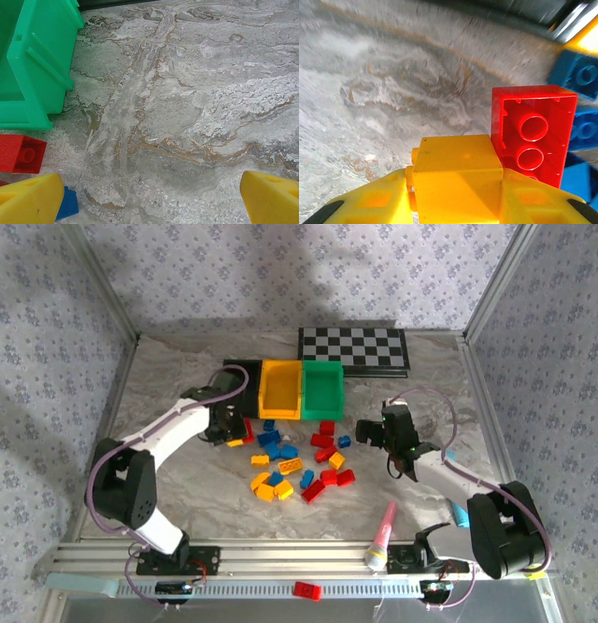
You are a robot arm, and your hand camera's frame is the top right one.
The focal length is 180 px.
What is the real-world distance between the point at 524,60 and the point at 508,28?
2.9 centimetres

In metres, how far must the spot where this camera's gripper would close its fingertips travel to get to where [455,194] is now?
0.02

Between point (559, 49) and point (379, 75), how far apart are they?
14.6 cm

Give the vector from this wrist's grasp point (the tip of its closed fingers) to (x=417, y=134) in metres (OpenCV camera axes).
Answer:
(-0.030, -0.016, 0.062)

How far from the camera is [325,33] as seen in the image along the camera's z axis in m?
0.13

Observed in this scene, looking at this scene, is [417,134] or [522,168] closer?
[522,168]

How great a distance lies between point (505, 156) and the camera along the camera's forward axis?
9.1 cm

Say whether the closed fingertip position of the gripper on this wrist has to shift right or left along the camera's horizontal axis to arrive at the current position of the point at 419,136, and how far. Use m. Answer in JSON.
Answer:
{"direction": "left", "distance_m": 0.028}

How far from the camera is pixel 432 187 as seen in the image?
0.242 ft

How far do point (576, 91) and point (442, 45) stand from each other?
4.18 inches

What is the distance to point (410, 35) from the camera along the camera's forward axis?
0.445 ft

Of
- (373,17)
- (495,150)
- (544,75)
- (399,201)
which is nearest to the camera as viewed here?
(399,201)

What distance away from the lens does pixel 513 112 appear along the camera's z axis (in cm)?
8.6

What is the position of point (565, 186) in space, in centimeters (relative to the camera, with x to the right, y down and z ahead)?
(9.1, 5.9, 14.4)

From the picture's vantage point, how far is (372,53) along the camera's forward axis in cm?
13.6

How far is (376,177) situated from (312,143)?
0.06 metres

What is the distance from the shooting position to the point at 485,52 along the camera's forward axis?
0.472 ft

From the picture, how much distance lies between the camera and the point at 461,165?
75 millimetres

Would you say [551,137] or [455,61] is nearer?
[551,137]

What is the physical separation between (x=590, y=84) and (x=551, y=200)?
11.6 centimetres

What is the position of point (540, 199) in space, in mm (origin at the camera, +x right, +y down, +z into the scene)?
(31, 30, 62)

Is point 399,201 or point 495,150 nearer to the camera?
point 399,201

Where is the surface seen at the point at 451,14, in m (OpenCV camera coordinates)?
(0.001, -0.072, 0.135)

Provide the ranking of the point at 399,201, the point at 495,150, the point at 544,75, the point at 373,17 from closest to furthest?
the point at 399,201 → the point at 495,150 → the point at 373,17 → the point at 544,75

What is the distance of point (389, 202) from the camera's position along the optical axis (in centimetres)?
6.3

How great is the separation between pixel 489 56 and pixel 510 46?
0.061 feet

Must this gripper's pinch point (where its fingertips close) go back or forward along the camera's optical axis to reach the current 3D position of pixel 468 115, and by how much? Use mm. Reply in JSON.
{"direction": "forward", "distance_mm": 62}
